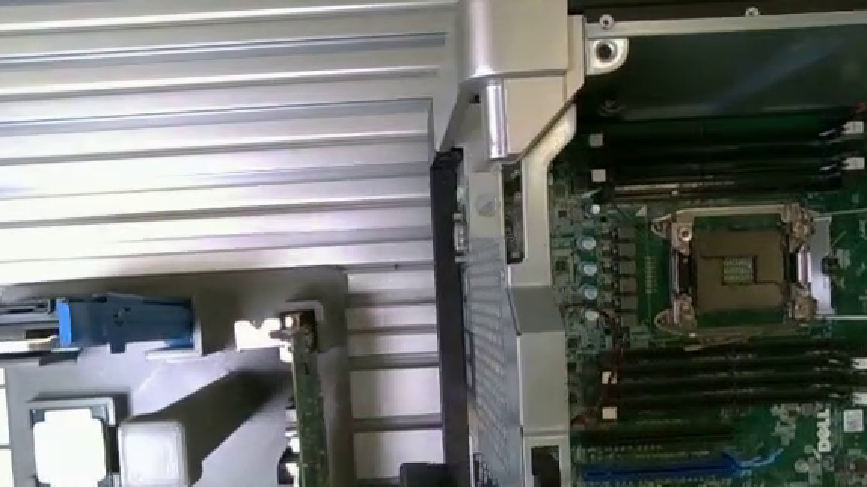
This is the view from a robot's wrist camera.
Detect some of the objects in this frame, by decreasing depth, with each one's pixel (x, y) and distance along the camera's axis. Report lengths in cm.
blue plastic connector: [724, 466]; 34.9 cm
blue plastic connector: [116, 321]; 24.4 cm

